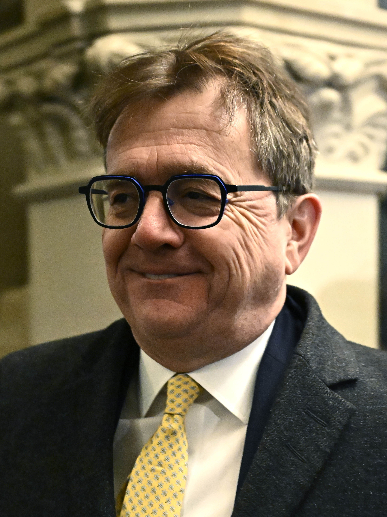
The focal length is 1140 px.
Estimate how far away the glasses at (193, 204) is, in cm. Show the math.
Edge pixels: (78, 191), (282, 191)
Physical size ≈ 17.8 cm
Size in the image = 282 − 78 = 204 px
Distance = focal length × physical size ÷ size in the image = 1140 × 17.8 ÷ 204 = 99.5 cm
